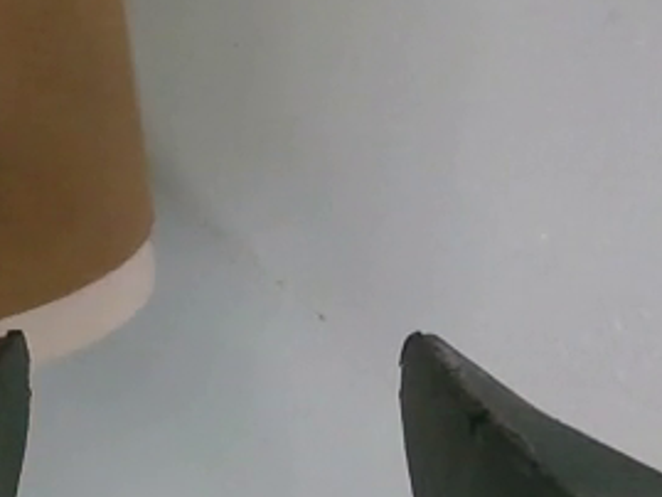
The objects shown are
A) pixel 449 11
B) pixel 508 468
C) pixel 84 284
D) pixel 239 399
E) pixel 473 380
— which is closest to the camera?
pixel 508 468

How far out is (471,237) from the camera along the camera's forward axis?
0.22m

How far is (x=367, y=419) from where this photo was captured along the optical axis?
23.2 centimetres

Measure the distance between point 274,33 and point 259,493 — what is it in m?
0.11

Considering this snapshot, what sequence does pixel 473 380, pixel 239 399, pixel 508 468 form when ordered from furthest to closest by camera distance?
1. pixel 239 399
2. pixel 473 380
3. pixel 508 468

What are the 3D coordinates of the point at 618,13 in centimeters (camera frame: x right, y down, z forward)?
(6.0, -5.0, 20.9)

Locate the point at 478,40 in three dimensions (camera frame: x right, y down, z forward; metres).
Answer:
(0.031, -0.045, 0.211)

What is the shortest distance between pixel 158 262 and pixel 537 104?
0.09 metres

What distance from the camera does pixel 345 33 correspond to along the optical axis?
21.0 centimetres

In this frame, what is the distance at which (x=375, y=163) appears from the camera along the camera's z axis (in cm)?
21.7

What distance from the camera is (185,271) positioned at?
223 millimetres

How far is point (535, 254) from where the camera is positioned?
0.728 ft

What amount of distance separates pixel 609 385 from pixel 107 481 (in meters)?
0.12

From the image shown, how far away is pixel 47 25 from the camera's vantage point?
0.15 m

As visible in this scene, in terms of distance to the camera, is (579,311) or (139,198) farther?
(579,311)

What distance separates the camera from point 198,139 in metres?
0.22

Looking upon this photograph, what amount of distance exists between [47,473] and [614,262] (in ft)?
0.47

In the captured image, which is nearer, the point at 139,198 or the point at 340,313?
the point at 139,198

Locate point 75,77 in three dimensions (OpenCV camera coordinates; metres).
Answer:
(-0.042, -0.028, 0.155)

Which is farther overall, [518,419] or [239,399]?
[239,399]

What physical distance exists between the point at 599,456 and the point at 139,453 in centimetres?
15.8

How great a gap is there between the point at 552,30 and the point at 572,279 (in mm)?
55

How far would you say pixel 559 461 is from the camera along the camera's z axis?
0.317 feet
